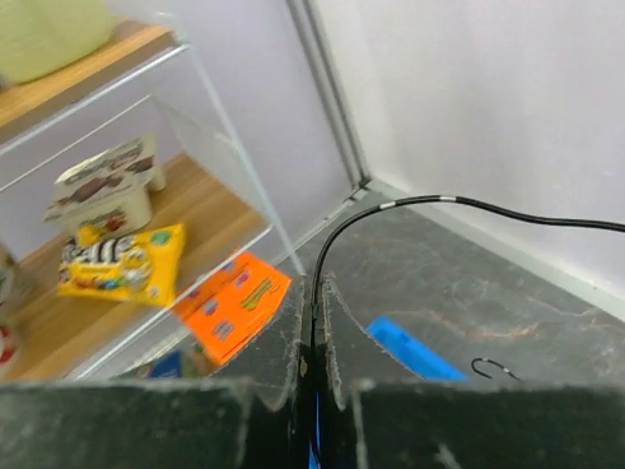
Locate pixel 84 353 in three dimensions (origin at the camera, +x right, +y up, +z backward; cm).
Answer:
(-16.9, -8.9, -37.1)

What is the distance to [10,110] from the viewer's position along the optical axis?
0.294 meters

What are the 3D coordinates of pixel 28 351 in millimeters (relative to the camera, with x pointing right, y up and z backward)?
(-222, -91, -390)

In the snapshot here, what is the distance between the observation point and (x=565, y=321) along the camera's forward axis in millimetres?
531

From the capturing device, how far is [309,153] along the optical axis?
777 millimetres

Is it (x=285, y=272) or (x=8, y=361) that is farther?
(x=285, y=272)

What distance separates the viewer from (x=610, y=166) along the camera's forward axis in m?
0.450

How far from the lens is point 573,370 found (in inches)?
19.38

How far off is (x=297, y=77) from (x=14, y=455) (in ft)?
2.355

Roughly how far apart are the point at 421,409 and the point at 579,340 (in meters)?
0.559

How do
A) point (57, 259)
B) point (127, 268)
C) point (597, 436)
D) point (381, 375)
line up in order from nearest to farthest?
1. point (597, 436)
2. point (381, 375)
3. point (127, 268)
4. point (57, 259)

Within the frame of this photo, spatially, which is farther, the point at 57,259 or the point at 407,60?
the point at 407,60

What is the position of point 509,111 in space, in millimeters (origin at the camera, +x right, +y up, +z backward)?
(204, 127, -508)

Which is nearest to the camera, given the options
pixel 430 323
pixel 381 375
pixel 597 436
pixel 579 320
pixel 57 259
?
pixel 597 436

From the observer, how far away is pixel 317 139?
0.773 m

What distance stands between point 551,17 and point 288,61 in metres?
0.372

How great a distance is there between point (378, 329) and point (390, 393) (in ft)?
1.457

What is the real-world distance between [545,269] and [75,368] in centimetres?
50.6

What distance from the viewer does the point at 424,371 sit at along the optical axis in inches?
17.27

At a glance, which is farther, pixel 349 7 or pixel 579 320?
pixel 349 7

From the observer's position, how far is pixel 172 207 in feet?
1.541

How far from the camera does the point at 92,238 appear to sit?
403 millimetres

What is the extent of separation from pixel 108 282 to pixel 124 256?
25mm
